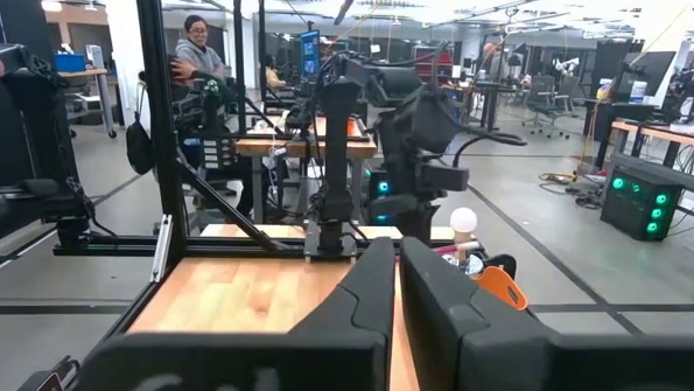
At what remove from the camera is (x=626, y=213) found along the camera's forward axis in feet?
10.723

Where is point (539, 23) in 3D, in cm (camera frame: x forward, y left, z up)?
(490.2, -254.5, 226.8)

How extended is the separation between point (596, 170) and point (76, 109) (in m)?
6.911

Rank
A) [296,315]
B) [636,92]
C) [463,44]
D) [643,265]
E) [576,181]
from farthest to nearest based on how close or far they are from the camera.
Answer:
[463,44] > [576,181] > [636,92] > [643,265] > [296,315]

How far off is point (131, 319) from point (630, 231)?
12.576 feet

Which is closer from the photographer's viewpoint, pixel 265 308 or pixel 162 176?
pixel 265 308

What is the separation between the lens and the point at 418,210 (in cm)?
53.1

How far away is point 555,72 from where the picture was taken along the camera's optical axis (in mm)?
5142

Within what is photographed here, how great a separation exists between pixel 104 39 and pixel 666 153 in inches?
266.88

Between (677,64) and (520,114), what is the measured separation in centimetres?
242.5

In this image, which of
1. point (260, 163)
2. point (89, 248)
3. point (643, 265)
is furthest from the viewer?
point (643, 265)

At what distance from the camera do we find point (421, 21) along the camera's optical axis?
189.90 inches

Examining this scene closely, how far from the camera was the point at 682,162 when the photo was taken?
3.560 m

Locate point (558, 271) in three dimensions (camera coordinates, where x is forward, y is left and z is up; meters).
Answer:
(2.628, -1.489, -0.534)

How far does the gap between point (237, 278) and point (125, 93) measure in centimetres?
544.9

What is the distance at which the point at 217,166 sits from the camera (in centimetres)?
233.6

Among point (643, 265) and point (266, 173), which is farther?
point (643, 265)

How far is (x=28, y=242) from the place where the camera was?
2762mm

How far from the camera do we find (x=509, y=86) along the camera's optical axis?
5213 millimetres

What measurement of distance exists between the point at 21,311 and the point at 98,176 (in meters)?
2.289

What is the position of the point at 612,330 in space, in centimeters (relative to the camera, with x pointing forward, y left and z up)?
(202.7, -145.4, -73.9)

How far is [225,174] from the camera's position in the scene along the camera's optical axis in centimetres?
235.8

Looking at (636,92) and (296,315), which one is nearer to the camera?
(296,315)
